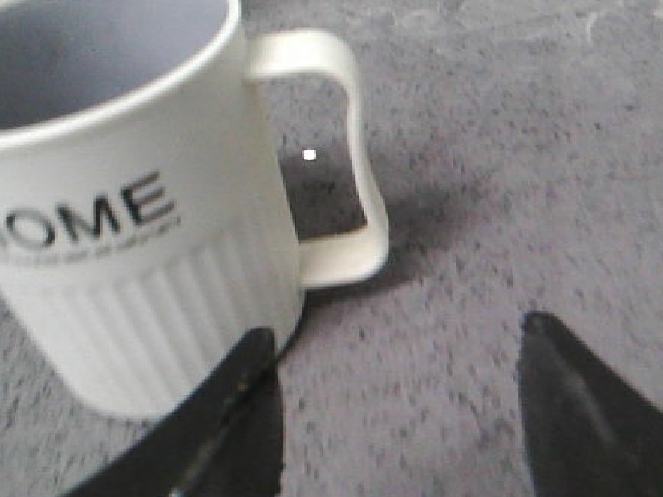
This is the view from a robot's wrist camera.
Question: Required end-effector translation to the cup at (99,166), in inches? Digits only. Positive means right and down and forward.
Answer: [-2.3, -0.9, 1.4]

